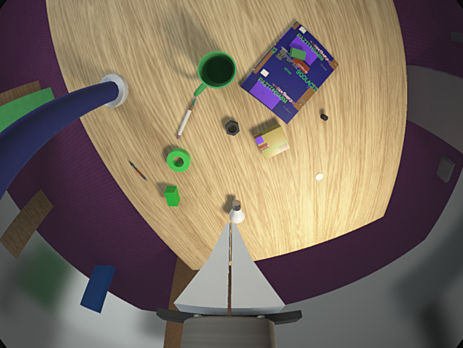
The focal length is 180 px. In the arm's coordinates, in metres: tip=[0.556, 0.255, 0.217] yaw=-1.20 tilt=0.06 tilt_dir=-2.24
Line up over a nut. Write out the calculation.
Nut: pixel (230, 131)
Spot straight below the gripper: (228, 125)
Error right in the image: about 0.006 m
Error up in the image: about -0.013 m
Image right, in the arm's axes = (cos(yaw), sin(yaw)) = (cos(-1.20), sin(-1.20)) = (0.362, -0.932)
Image up, in the arm's axes = (-sin(yaw), cos(yaw)) = (0.932, 0.362)
Move = error right * image right + error up * image up = 0.006 * (0.362, -0.932) + (-0.013) * (0.932, 0.362) = (-0.010, -0.010) m
New position = tip + move = (0.556, 0.255) + (-0.010, -0.010) = (0.546, 0.245) m
Length of the move = sqrt((-0.010)^2 + (-0.010)^2) = 0.014 m
Lined up already (within 0.02 m)? 0.014 < 0.02, so yes
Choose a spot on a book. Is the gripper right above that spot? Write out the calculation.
Book: pixel (290, 74)
Spot straight below the gripper: (228, 125)
Error right in the image: about 0.142 m
Error up in the image: about 0.136 m
Image right, in the arm's axes = (cos(yaw), sin(yaw)) = (cos(-1.20), sin(-1.20)) = (0.362, -0.932)
Image up, in the arm's axes = (-sin(yaw), cos(yaw)) = (0.932, 0.362)
Move = error right * image right + error up * image up = 0.142 * (0.362, -0.932) + 0.136 * (0.932, 0.362) = (0.178, -0.083) m
New position = tip + move = (0.556, 0.255) + (0.178, -0.083) = (0.734, 0.172) m
Length of the move = sqrt(0.178^2 + (-0.083)^2) = 0.196 m
Lined up (within 0.02 m)? 0.196 >= 0.02, so no
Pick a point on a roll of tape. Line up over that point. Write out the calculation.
Roll of tape: pixel (176, 165)
Spot straight below the gripper: (228, 125)
Error right in the image: about -0.143 m
Error up in the image: about -0.105 m
Image right, in the arm's axes = (cos(yaw), sin(yaw)) = (cos(-1.20), sin(-1.20)) = (0.362, -0.932)
Image up, in the arm's axes = (-sin(yaw), cos(yaw)) = (0.932, 0.362)
Move = error right * image right + error up * image up = -0.143 * (0.362, -0.932) + (-0.105) * (0.932, 0.362) = (-0.150, 0.095) m
New position = tip + move = (0.556, 0.255) + (-0.150, 0.095) = (0.406, 0.350) m
Length of the move = sqrt((-0.150)^2 + 0.095^2) = 0.178 m
Lined up already (within 0.02 m)? 0.178 >= 0.02, so no
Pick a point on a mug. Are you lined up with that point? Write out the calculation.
Mug: pixel (215, 71)
Spot straight below the gripper: (228, 125)
Error right in the image: about -0.030 m
Error up in the image: about 0.134 m
Image right, in the arm's axes = (cos(yaw), sin(yaw)) = (cos(-1.20), sin(-1.20)) = (0.362, -0.932)
Image up, in the arm's axes = (-sin(yaw), cos(yaw)) = (0.932, 0.362)
Move = error right * image right + error up * image up = -0.030 * (0.362, -0.932) + 0.134 * (0.932, 0.362) = (0.114, 0.076) m
New position = tip + move = (0.556, 0.255) + (0.114, 0.076) = (0.670, 0.331) m
Length of the move = sqrt(0.114^2 + 0.076^2) = 0.137 m
Lined up (within 0.02 m)? 0.137 >= 0.02, so no
